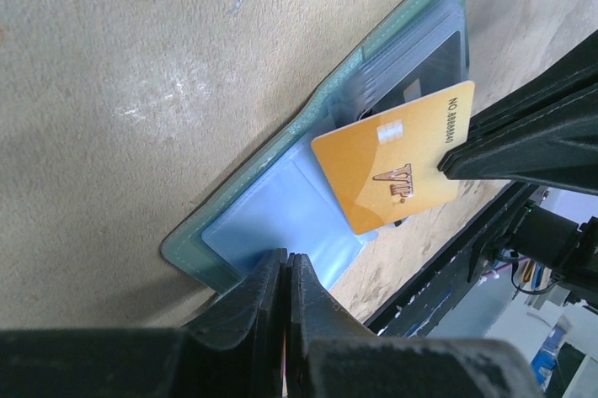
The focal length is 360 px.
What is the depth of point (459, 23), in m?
0.137
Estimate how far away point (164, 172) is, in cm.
10.6
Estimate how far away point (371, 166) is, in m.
0.140
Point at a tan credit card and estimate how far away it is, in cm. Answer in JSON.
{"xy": [379, 156], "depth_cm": 13.7}
